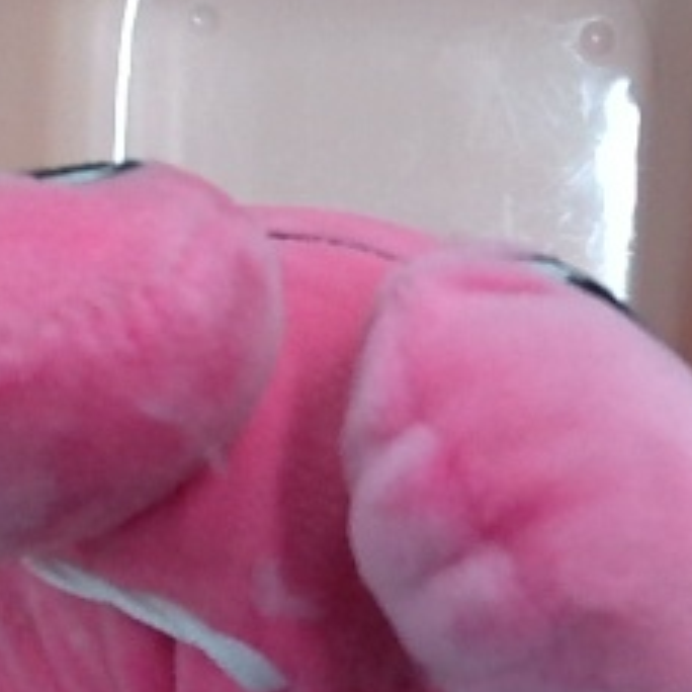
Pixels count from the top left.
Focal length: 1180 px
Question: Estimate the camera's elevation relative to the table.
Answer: It's 35 cm up.

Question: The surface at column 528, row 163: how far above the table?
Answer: Its height is 0 cm.

